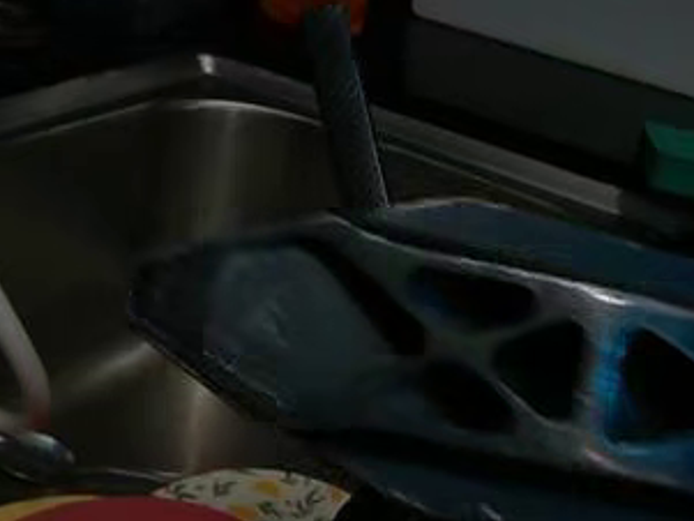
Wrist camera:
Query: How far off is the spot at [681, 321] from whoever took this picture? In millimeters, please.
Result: Maybe 77 mm.
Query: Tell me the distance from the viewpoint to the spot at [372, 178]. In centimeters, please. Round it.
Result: Roughly 8 cm.
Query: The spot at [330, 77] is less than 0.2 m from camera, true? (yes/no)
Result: Yes.
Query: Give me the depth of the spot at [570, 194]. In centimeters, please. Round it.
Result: Roughly 63 cm from the viewpoint.
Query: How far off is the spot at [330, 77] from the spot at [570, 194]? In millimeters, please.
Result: About 567 mm apart.
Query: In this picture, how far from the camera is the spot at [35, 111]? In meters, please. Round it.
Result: Close to 0.57 m.
